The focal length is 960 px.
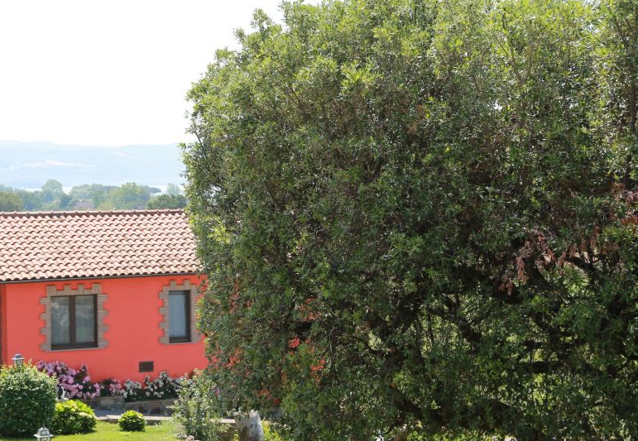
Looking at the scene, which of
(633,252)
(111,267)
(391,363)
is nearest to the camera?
(633,252)

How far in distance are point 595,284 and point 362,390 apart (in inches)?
104

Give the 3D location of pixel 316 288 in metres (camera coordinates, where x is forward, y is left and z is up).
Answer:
(9.66, 0.03, -0.68)

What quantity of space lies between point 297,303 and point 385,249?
1.39 m

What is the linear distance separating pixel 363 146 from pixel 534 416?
118 inches

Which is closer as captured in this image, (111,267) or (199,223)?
(199,223)

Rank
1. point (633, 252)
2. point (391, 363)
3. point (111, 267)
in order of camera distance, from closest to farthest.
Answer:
point (633, 252)
point (391, 363)
point (111, 267)

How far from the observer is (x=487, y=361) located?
9.03m

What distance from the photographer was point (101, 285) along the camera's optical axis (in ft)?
84.6

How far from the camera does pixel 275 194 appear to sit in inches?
404

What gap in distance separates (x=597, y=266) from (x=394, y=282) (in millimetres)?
1892

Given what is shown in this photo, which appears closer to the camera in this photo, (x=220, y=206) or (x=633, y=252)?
(x=633, y=252)

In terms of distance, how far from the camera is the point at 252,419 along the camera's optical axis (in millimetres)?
20356

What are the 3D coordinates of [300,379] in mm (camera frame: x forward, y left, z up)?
(10108, 194, -1676)

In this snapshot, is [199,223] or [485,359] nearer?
[485,359]

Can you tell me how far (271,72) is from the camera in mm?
10412

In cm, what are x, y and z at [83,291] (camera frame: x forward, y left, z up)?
(2561, 634, -192)

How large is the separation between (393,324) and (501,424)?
1414 mm

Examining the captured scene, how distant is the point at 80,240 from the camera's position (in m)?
26.8

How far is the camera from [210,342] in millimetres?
11580

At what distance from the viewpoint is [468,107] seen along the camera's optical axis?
9.08 meters

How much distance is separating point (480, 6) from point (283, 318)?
12.8 ft

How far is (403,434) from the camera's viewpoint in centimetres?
1078
